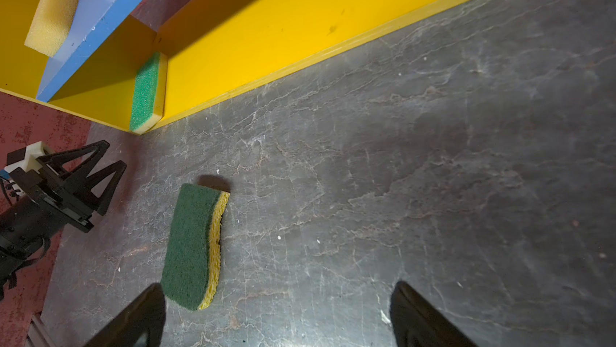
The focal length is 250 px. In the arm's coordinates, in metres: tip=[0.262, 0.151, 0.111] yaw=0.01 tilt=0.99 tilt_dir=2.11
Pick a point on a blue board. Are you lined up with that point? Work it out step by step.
Blue board: at (102, 12)
Spot straight below the gripper: (364, 281)
Offset right in the picture ≈ -0.137 m
Offset up in the picture ≈ 0.187 m
Picture right, in the arm's axes = (cos(yaw), sin(yaw)) = (cos(0.01), sin(0.01)) = (1.000, 0.010)
Picture up, in the arm's axes = (-sin(yaw), cos(yaw)) = (-0.010, 1.000)
Move = offset right · picture right + offset up · picture up = -0.137 · (1.000, 0.010) + 0.187 · (-0.010, 1.000) = (-0.139, 0.186) m
Goal = tip + move = (0.262, 0.151) + (-0.139, 0.186) = (0.123, 0.337) m
Length of the move = √((-0.139)² + 0.186²) = 0.232 m
Lined up (within 0.02 m)? 0.232 ≥ 0.02, so no
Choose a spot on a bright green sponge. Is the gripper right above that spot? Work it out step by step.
Bright green sponge: at (151, 77)
Spot straight below the gripper: (364, 281)
Offset right in the picture ≈ -0.295 m
Offset up in the picture ≈ 0.266 m
Picture right, in the arm's axes = (cos(yaw), sin(yaw)) = (cos(0.01), sin(0.01)) = (1.000, 0.010)
Picture up, in the arm's axes = (-sin(yaw), cos(yaw)) = (-0.010, 1.000)
Move = offset right · picture right + offset up · picture up = -0.295 · (1.000, 0.010) + 0.266 · (-0.010, 1.000) = (-0.298, 0.263) m
Goal = tip + move = (0.262, 0.151) + (-0.298, 0.263) = (-0.036, 0.414) m
Length of the move = √((-0.298)² + 0.263²) = 0.397 m
Lined up (within 0.02 m)? 0.397 ≥ 0.02, so no
